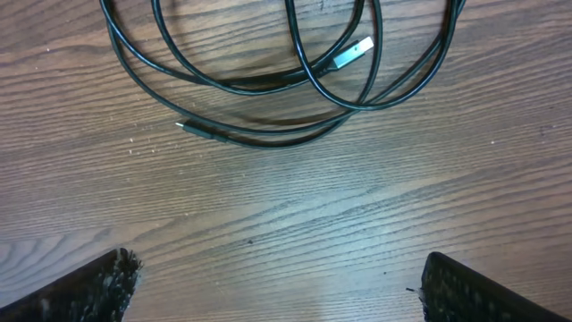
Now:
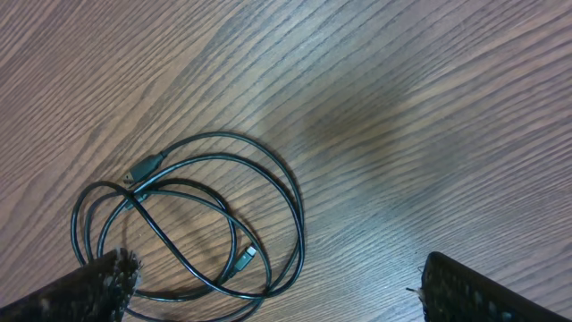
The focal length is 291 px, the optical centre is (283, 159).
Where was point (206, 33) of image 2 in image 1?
out of view
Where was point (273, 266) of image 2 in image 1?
[379, 78]
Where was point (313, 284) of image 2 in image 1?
[412, 118]
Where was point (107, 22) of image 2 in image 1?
out of view
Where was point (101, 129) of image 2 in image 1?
out of view
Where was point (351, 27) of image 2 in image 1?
out of view
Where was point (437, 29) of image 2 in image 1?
out of view
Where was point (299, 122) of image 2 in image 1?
out of view
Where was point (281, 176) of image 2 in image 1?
out of view
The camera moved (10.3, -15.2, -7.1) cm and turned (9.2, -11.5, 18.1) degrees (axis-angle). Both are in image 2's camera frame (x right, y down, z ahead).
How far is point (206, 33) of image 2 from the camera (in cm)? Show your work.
Match in image 1: out of view, so can't triangulate
Depth by eye ~ 23.0 cm
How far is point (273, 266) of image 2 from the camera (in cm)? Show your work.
Match in image 1: (379, 78)
Lens distortion: small
With the camera's turn undone = (379, 78) rotated by (-9.2, 11.5, -18.1) degrees = (418, 86)
Shift in y = 86 - 266 = -180 px
Pixels from centre = 86 - 159 = -73 px
Depth = (focal length * move down - pixels from centre * move ahead) / shift = (291 * (-15.2) - (-73) * (-7.1)) / (-180) = (-4423.2 - 518.3) / (-180) = -4941.5 / (-180) = 27.5 cm
